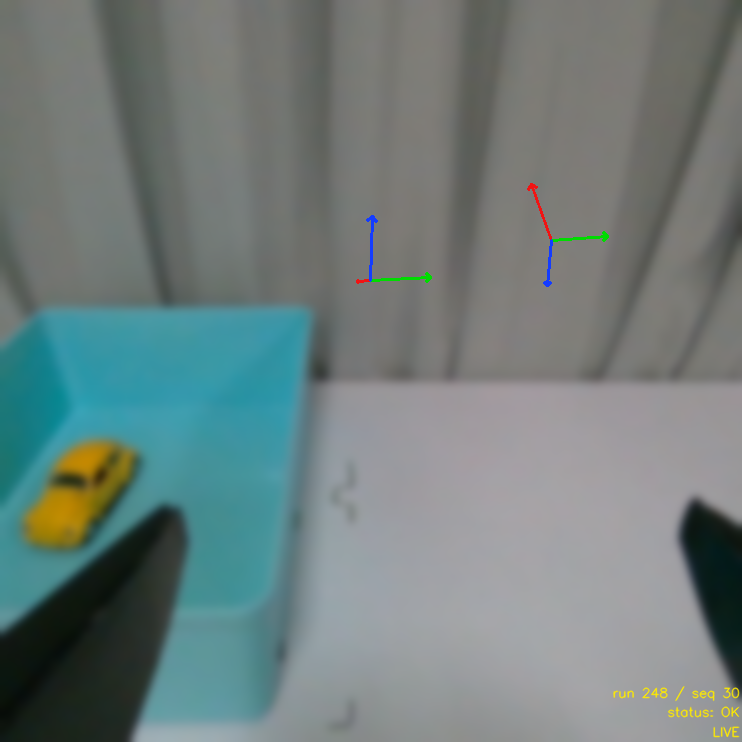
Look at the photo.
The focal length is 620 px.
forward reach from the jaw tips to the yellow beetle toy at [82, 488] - 0.259 metres
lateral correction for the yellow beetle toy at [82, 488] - Left
